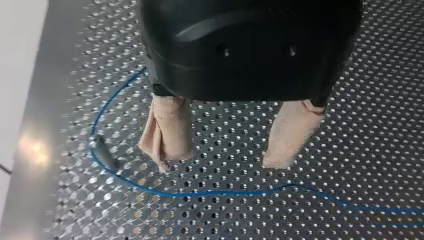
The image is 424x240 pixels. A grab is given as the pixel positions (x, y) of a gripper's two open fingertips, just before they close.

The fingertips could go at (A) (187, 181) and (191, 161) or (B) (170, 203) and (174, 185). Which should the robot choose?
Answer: B

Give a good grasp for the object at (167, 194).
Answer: [[163, 204], [168, 183]]

